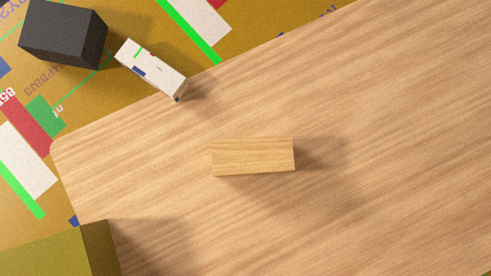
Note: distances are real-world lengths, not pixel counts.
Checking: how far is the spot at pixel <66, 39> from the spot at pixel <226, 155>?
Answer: 19.1 cm
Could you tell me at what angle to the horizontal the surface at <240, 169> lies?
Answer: 0°
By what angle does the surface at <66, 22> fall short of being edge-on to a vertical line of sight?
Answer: 90°
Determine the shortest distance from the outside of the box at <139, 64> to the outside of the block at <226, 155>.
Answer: 6.0 cm
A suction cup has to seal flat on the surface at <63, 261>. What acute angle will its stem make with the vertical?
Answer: 0°
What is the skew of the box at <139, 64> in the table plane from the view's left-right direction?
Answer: 35°
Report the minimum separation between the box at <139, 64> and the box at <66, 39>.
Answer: 2.4 cm
